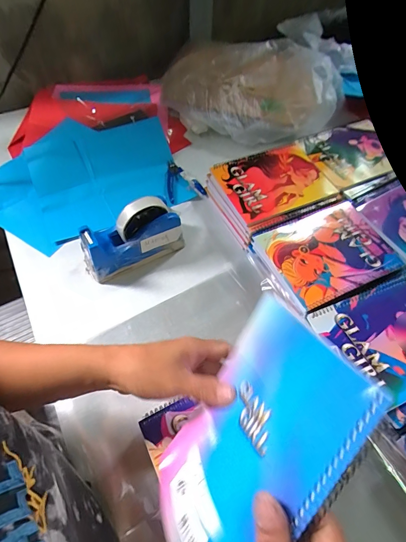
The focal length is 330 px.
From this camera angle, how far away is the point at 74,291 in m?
0.54

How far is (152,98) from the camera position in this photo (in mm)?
784

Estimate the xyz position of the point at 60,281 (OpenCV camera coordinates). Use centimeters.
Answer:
(-23.6, 1.8, 54.5)

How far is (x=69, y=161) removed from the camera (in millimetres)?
633

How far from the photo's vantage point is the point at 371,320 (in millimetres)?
470

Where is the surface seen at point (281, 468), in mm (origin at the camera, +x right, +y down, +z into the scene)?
(49, 122, 203)

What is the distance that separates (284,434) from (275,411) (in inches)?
0.62

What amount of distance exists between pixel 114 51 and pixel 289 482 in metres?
0.99

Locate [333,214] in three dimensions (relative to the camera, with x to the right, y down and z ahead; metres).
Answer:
(0.229, -0.098, 0.575)

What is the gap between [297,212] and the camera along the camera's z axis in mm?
575

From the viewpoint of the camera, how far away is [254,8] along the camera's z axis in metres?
0.92

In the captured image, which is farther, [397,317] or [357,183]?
[357,183]

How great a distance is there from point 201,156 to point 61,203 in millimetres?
305

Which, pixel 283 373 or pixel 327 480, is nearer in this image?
pixel 327 480

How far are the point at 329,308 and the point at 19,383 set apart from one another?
1.290ft

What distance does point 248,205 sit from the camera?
57.3cm

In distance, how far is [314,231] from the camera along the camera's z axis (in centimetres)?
55.2

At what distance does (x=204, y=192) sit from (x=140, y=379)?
1.432ft

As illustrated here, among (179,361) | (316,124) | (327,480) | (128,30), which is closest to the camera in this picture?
(327,480)

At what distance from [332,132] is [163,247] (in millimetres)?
439

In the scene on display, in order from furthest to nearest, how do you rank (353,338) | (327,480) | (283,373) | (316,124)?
(316,124)
(353,338)
(283,373)
(327,480)

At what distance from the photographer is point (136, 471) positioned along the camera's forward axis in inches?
15.87

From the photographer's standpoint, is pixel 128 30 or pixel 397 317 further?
pixel 128 30
